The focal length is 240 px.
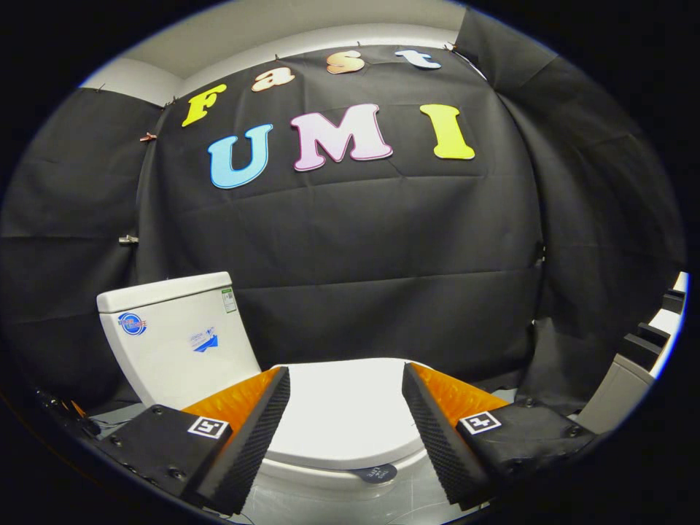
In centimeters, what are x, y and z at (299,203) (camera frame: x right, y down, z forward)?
(-17.1, -23.0, 77.7)

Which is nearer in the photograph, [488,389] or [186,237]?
[488,389]

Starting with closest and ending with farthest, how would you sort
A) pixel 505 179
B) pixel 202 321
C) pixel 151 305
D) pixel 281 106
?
pixel 151 305 < pixel 202 321 < pixel 505 179 < pixel 281 106

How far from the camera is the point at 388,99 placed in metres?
0.712

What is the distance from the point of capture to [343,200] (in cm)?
75.9

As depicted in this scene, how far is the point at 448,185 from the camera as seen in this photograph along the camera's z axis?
0.714 meters

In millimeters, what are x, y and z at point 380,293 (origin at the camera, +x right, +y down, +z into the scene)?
(101, 114, 763)

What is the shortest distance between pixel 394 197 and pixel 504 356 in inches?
31.52

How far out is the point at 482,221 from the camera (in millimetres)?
707

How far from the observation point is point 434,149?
710 millimetres

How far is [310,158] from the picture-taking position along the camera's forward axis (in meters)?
0.762

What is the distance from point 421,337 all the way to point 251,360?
0.545 meters

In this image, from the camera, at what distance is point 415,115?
0.706 metres

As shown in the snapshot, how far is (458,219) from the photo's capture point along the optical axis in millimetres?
718

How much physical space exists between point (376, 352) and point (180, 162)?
128.0 cm

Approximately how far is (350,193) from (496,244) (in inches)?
21.05

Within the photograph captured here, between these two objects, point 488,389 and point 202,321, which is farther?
point 488,389

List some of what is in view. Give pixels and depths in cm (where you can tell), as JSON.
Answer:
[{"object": "small dark round sticker", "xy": [376, 474]}, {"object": "white tank", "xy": [174, 335], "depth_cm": 34.8}]
